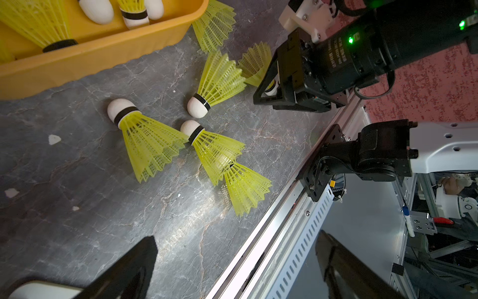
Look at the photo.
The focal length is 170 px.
With respect to the fingers, the orange-yellow plastic storage box at pixel <110, 45> is located on the left.
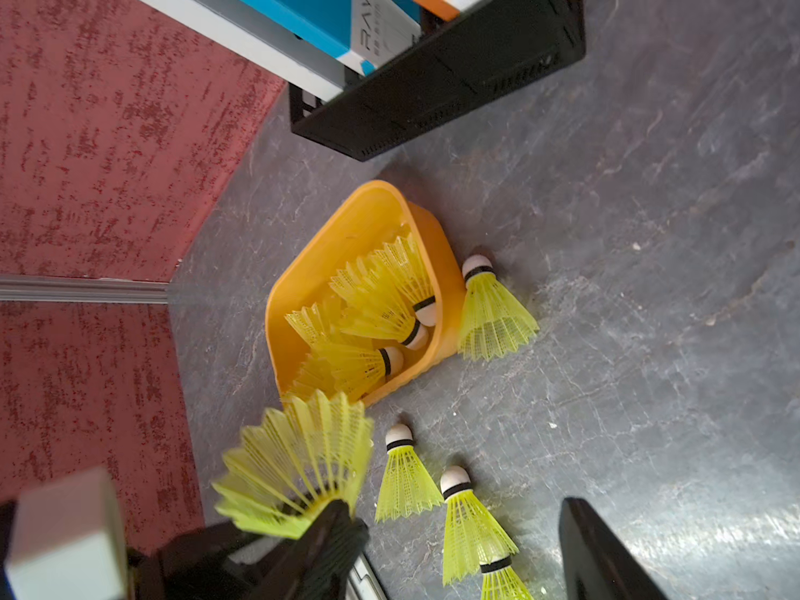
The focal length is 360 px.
With respect to the fingers, the orange-yellow plastic storage box at pixel <375, 216> is located on the left.
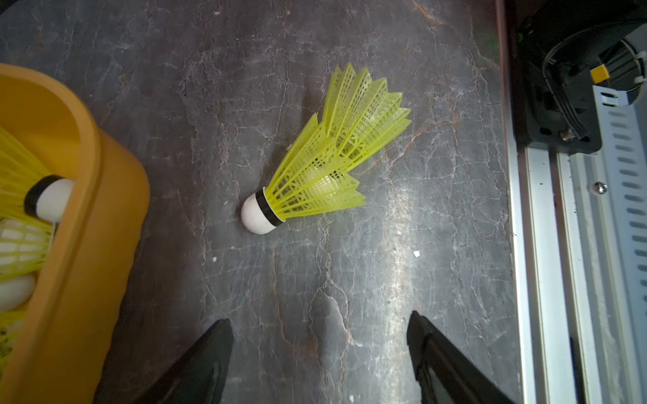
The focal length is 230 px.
With respect to the fingers, the neon yellow-green shuttlecock at pixel <365, 116> is located on the right.
